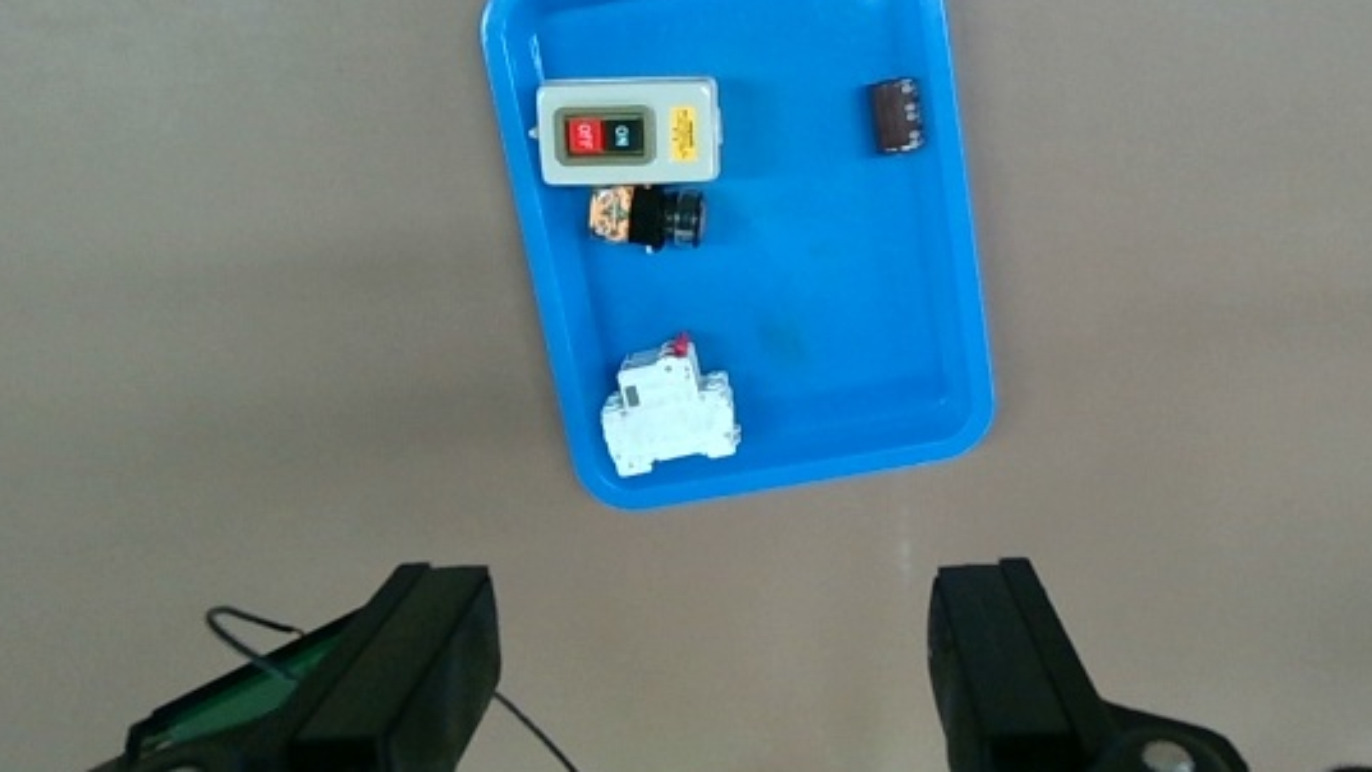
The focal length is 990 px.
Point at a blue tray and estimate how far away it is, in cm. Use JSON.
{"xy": [829, 292], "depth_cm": 62.6}
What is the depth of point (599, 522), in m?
0.654
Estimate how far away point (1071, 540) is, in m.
0.665
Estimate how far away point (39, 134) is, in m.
0.595
